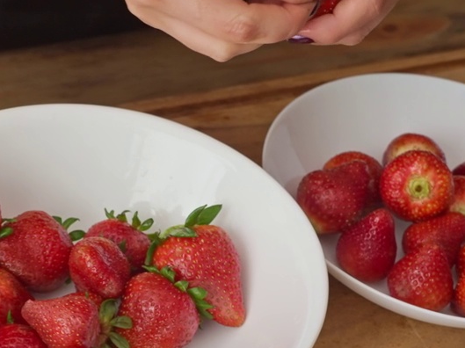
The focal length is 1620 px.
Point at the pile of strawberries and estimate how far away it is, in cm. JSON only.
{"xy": [78, 321], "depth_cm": 67.6}
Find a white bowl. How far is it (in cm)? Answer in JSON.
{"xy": [83, 188], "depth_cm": 77.6}
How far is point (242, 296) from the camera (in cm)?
73.6
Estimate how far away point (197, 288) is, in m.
0.711
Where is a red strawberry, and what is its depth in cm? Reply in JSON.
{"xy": [205, 263], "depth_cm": 71.7}
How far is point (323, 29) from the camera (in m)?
0.730
